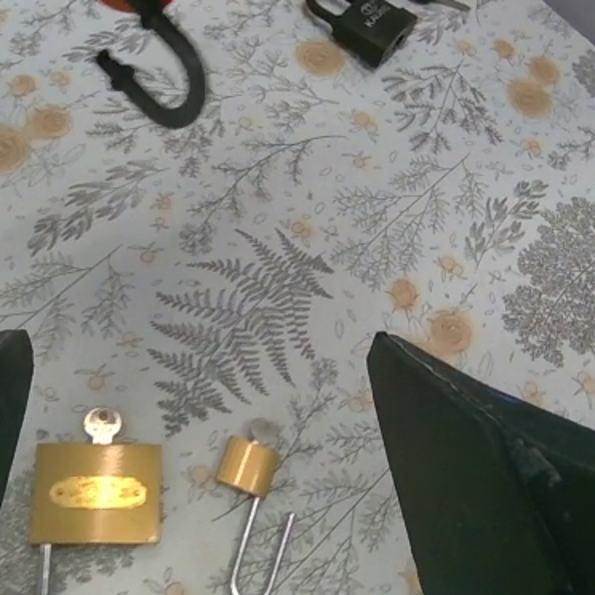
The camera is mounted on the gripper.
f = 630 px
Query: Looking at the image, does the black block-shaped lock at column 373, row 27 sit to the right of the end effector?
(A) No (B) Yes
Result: B
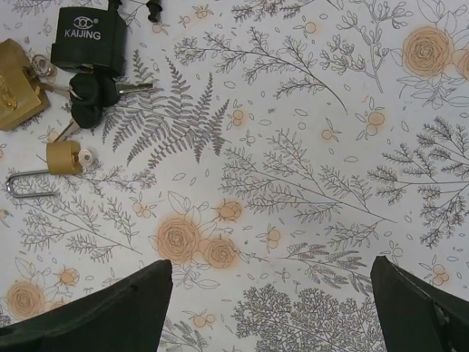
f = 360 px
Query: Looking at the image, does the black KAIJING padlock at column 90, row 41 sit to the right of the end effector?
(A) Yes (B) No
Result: B
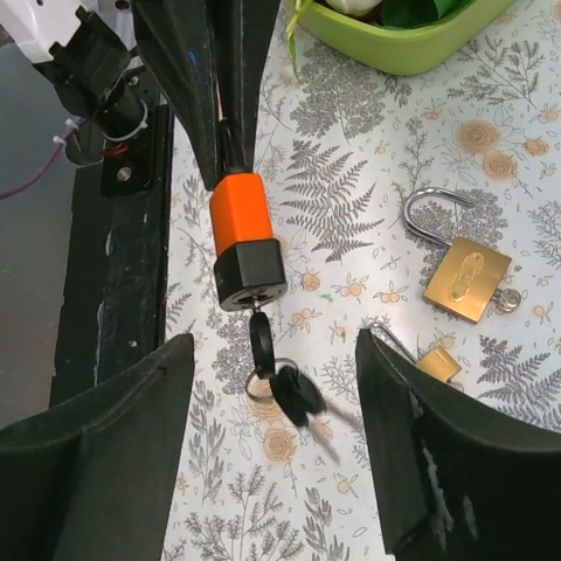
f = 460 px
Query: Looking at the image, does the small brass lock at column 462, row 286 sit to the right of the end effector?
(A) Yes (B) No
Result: A
